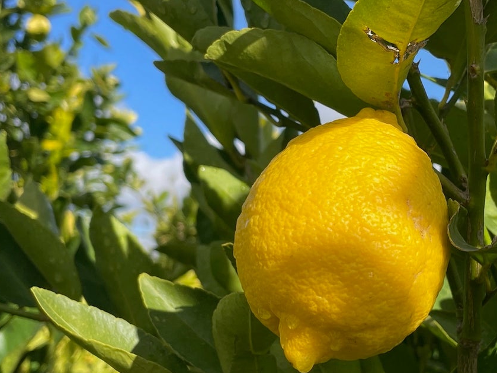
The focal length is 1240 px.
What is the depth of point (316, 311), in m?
0.43
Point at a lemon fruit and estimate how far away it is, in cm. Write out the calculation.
Pixel: (345, 240)
Edge pixels: (306, 371), (378, 111)
Apparent size = √((378 − 306)² + (371 − 111)²) = 270 px
Physical size ≈ 9.4 cm
Distance = focal length × physical size ÷ apparent size = 1240 × 9.4 ÷ 270 = 43.2 cm
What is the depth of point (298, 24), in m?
0.45
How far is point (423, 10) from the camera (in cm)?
40.0
